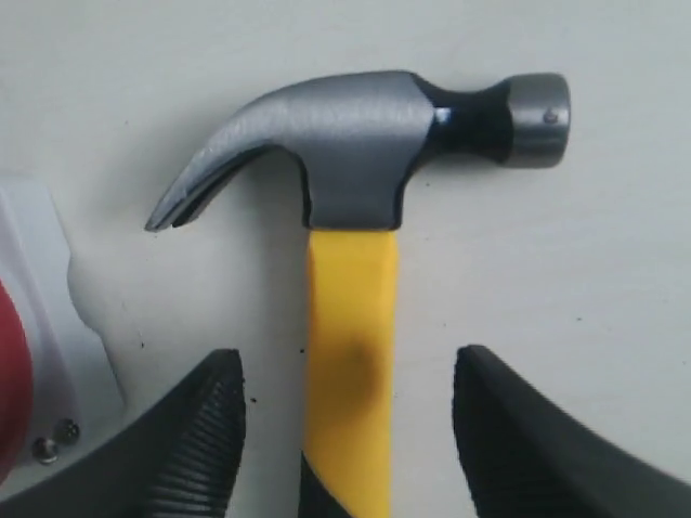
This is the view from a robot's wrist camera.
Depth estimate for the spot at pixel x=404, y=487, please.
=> It's 0.172 meters away.
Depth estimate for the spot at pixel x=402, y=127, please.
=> It's 0.129 meters away.
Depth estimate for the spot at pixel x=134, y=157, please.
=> It's 0.168 meters away.
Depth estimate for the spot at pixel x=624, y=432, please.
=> It's 0.159 meters away.
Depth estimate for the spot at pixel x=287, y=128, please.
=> It's 0.133 meters away.
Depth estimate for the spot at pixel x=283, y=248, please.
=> It's 0.165 meters away.
